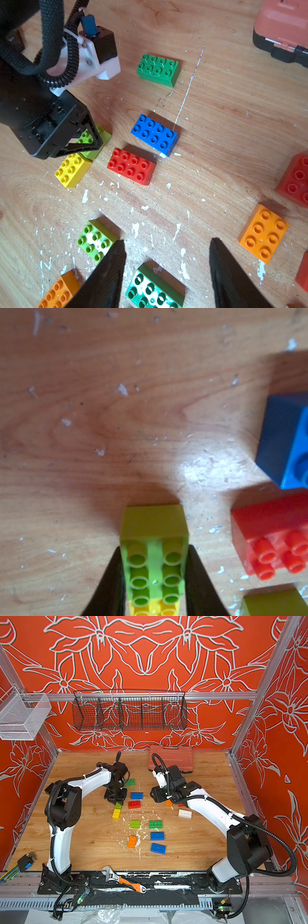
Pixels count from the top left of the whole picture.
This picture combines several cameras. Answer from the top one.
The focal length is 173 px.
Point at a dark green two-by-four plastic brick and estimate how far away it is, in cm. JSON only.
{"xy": [158, 70], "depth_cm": 26.6}
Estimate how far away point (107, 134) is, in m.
0.281
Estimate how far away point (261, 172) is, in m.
0.218
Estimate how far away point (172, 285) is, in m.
0.215
